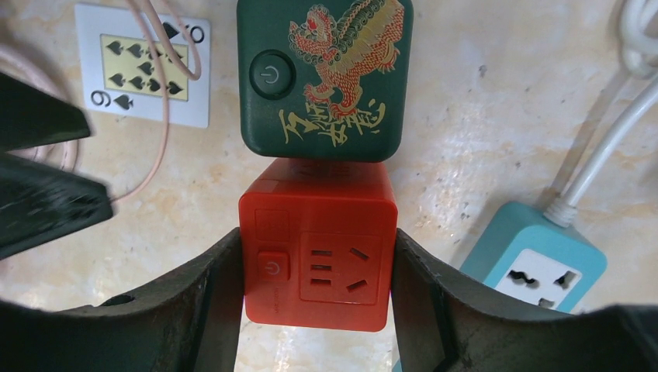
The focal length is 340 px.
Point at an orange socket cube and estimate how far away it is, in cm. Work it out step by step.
Position in the image: (318, 209)
Edges: (242, 240), (393, 248)
Span in pixels = √((393 - 242)² + (248 - 240)²) = 151 px
Actual span ≈ 5.7 cm
Depth = focal length · actual span / span in pixels = 340 · 5.7 / 151 = 12.8 cm
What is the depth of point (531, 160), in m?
0.187
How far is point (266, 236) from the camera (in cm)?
12.6
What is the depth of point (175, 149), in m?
0.221
